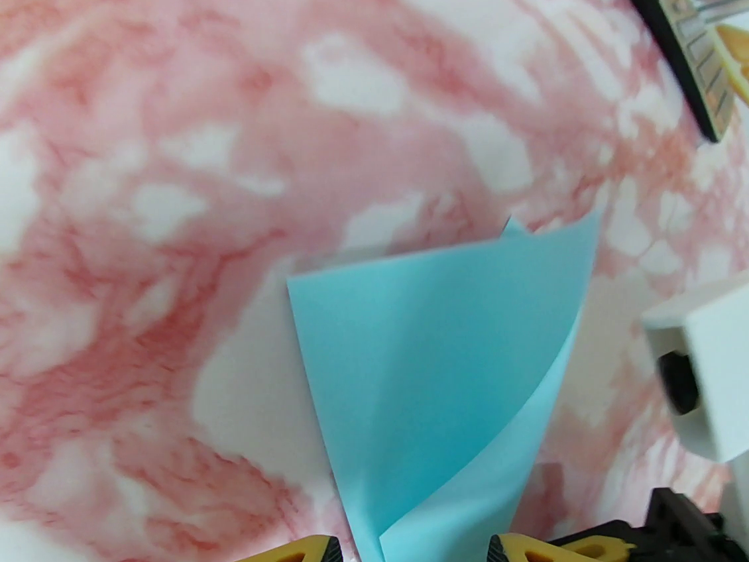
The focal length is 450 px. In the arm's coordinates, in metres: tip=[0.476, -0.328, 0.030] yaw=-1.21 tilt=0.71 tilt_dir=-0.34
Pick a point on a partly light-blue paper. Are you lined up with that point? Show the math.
Partly light-blue paper: pixel (437, 355)
Going straight down, the gripper lands at: (345, 509)
Gap right in the picture ≈ 0.028 m
Gap up in the picture ≈ 0.041 m
Picture right, in the arm's axes = (cos(yaw), sin(yaw)) = (cos(-1.21), sin(-1.21)) = (0.353, -0.936)
Picture up, in the arm's axes = (-sin(yaw), cos(yaw)) = (0.936, 0.353)
Move = gap right * picture right + gap up * picture up = 0.028 * (0.353, -0.936) + 0.041 * (0.936, 0.353) = (0.048, -0.012) m
Goal = tip + move = (0.476, -0.328) + (0.048, -0.012) = (0.524, -0.340) m
Distance to move = sqrt(0.048^2 + (-0.012)^2) = 0.049 m
Lined up (within 0.02 m)? 0.049 >= 0.02, so no
